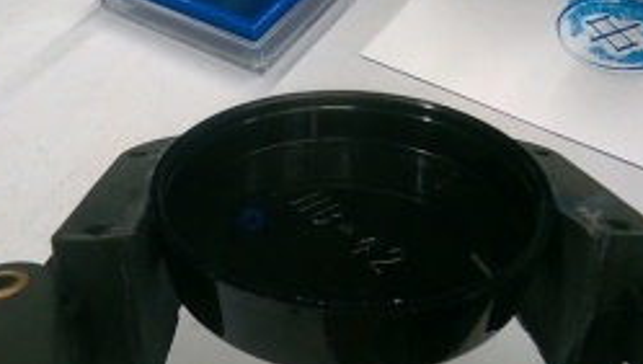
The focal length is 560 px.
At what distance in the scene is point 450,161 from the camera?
8.9cm

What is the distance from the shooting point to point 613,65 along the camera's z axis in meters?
0.196

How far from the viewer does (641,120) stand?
0.181 m

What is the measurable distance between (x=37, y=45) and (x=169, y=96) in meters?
0.070

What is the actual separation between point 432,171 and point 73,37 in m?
0.193

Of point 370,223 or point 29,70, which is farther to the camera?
point 29,70

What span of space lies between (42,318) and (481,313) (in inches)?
1.98

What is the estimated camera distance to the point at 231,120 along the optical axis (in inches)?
3.42

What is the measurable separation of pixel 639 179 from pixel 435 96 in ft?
0.222

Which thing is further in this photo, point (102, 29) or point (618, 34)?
point (102, 29)

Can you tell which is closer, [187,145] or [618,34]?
[187,145]

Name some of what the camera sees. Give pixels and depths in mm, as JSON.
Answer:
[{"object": "black stamp cap", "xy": [352, 223], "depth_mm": 88}]

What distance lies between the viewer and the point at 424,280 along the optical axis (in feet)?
0.266

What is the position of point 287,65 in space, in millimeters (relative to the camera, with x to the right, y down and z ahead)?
(-13, -43, 210)

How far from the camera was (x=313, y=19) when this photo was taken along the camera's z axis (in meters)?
0.221

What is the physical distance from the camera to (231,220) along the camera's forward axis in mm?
88

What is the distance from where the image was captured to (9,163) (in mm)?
191

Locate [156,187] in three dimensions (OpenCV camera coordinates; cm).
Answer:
(-2.3, 0.1, 7.8)
